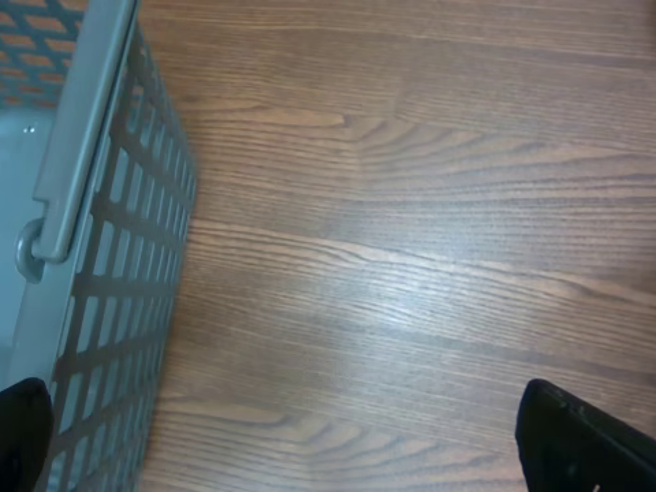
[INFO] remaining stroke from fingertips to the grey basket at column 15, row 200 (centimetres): 34
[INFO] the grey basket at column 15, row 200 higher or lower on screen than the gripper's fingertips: higher
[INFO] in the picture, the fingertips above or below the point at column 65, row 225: below
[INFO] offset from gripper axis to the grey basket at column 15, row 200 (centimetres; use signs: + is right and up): -26, -8
